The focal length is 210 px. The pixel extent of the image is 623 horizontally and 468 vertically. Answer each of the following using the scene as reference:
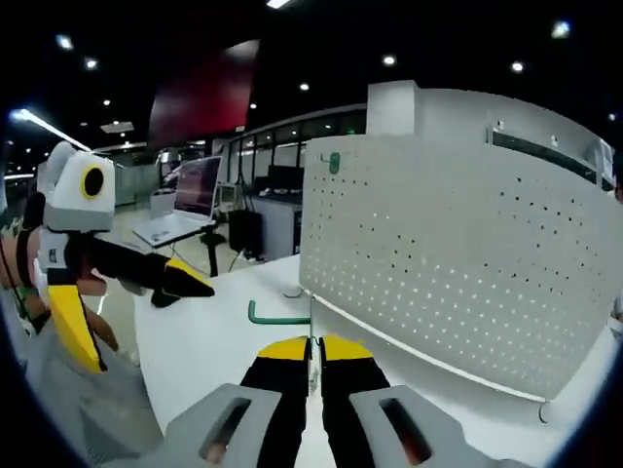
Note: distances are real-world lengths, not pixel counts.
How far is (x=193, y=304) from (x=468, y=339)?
57.1 centimetres

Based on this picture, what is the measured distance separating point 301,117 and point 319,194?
4.636m

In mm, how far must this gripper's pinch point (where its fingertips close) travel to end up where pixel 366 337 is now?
293

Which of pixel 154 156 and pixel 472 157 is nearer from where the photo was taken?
pixel 472 157

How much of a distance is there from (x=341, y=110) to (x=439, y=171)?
4121 millimetres

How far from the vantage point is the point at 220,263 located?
2371 millimetres

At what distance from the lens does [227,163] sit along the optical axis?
5538mm

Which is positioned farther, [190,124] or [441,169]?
[190,124]

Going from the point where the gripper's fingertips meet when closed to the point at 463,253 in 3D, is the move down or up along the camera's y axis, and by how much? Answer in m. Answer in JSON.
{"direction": "up", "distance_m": 0.037}

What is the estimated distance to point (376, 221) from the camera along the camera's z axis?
349 mm

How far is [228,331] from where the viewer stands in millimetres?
351

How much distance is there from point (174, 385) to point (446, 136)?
3.044 m

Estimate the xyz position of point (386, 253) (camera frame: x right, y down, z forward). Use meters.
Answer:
(0.126, 0.020, 0.342)

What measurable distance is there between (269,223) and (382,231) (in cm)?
236.2

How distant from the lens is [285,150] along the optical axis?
473.6 cm

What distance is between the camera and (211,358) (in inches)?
11.02

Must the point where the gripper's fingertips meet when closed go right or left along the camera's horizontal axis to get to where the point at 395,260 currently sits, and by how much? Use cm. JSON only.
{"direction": "right", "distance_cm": 12.7}

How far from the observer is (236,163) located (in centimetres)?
555.4

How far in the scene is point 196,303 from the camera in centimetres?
41.8

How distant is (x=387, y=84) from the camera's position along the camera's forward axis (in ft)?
6.895

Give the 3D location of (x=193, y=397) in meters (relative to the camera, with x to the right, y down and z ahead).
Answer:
(-0.177, 0.228, 0.195)

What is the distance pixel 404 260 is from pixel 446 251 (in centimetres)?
7.6

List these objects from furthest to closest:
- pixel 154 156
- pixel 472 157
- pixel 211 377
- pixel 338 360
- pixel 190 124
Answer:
pixel 154 156 → pixel 190 124 → pixel 211 377 → pixel 472 157 → pixel 338 360

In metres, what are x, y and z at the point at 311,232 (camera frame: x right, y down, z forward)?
(-0.006, -0.020, 0.472)

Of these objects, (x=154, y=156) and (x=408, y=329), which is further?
(x=154, y=156)

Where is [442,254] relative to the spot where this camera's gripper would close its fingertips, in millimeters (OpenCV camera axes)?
(183, -35, 142)

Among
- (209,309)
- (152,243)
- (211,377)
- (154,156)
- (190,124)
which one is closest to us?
(211,377)
